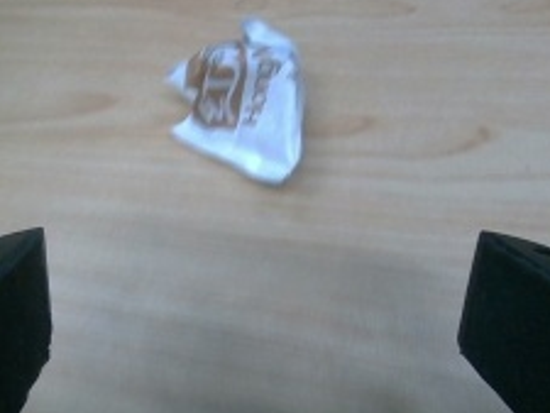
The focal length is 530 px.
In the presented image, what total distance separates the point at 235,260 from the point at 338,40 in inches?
3.71

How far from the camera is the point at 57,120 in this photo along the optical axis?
170 mm

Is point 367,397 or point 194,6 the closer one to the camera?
point 367,397

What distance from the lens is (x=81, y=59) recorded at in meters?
0.188

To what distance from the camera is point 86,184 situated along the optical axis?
15.4 centimetres

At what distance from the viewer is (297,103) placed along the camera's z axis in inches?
5.88

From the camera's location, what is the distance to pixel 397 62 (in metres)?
0.185

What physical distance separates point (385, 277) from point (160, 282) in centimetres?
5.7

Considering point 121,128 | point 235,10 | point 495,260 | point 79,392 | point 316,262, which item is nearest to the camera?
point 495,260

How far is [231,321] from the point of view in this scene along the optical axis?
0.424 feet

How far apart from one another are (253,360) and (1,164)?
10.1cm

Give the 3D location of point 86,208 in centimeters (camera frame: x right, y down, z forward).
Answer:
(-5.5, 0.1, 14.8)

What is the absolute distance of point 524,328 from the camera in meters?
0.083

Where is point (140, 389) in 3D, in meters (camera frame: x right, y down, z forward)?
(-0.031, 0.043, 0.118)

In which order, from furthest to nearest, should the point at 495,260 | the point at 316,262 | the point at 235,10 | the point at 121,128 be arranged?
the point at 235,10 > the point at 121,128 > the point at 316,262 > the point at 495,260

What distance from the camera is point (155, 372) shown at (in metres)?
0.121

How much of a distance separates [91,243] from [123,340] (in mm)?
31

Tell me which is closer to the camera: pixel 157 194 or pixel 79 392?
pixel 79 392

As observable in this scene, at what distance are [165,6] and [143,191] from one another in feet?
0.298

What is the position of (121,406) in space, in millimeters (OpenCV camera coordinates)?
(-35, 46, 116)

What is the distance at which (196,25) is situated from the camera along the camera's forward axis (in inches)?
7.80
